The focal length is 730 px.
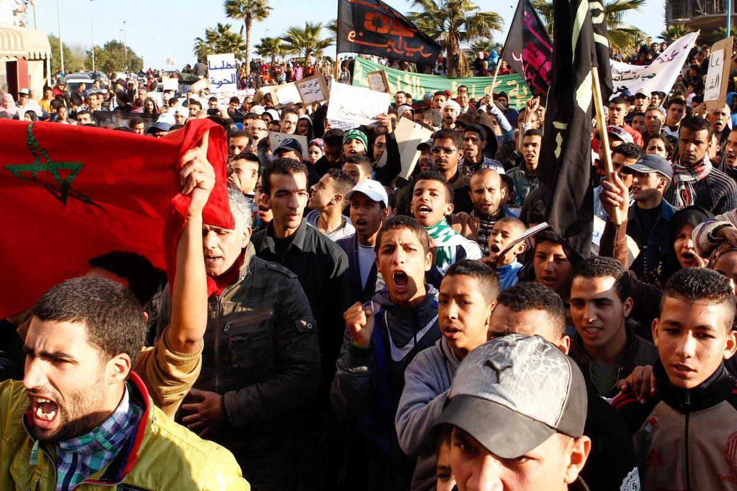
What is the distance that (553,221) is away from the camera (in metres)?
4.02

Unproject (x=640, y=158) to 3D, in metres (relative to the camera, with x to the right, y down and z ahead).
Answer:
(2.21, -0.71, 5.96)

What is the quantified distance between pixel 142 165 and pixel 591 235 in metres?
2.48

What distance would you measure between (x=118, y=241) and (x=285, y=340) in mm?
942

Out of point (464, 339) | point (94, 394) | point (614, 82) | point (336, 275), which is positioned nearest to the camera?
point (94, 394)

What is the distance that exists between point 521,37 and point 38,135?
790 cm

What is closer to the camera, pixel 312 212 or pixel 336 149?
pixel 312 212

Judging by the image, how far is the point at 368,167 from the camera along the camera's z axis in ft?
22.4

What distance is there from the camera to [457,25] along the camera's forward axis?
1112 inches

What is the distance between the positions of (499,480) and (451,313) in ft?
5.37

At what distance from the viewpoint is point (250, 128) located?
10586 mm

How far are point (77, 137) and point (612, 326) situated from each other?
8.36ft

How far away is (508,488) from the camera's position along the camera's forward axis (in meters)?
1.67

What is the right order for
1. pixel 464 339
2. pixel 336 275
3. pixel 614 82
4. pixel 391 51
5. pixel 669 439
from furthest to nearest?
1. pixel 614 82
2. pixel 391 51
3. pixel 336 275
4. pixel 464 339
5. pixel 669 439

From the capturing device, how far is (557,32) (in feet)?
14.0

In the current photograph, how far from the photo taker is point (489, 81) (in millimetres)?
15578

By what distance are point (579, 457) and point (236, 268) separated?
2119mm

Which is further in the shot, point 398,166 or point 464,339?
point 398,166

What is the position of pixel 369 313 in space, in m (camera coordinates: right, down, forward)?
(0.00, 0.32, 3.49)

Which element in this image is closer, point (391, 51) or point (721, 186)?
point (721, 186)

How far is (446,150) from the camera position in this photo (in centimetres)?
700

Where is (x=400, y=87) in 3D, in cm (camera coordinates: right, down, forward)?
(67, -334, 1549)

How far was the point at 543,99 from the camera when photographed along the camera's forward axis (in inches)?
340
